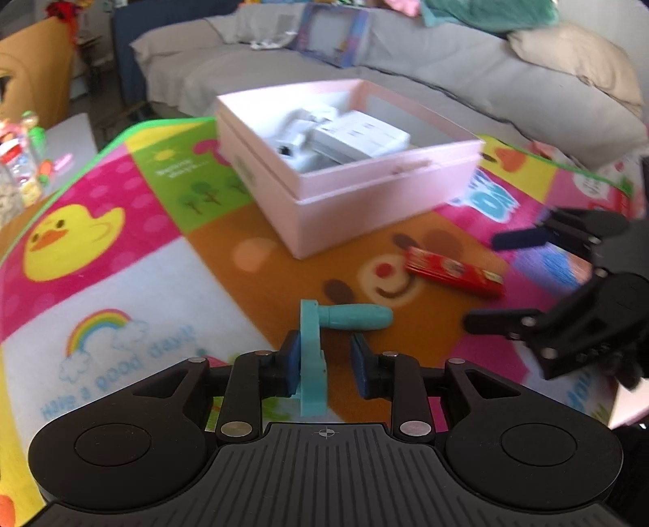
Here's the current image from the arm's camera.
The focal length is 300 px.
Which is nearer to us in this shot, the teal crank handle at (314, 357) or the grey sofa at (406, 81)?

Looks like the teal crank handle.

How far is the surface at (205, 326) from where the picture was taken?

It's roughly 17.5 centimetres from the lens.

I'm checking: the surface at (411, 63) further than 200 centimetres from the camera?

No.

What distance separates the surface at (256, 61) from the camera?

Looks like 95.8 centimetres.

